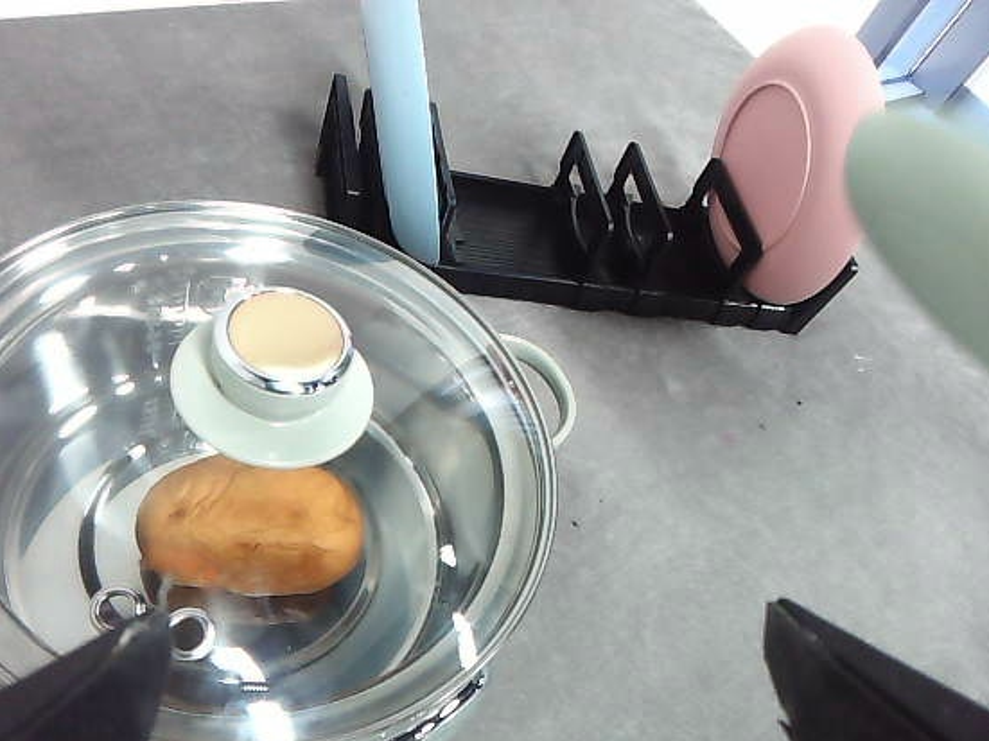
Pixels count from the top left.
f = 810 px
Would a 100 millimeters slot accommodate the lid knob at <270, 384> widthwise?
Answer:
Yep.
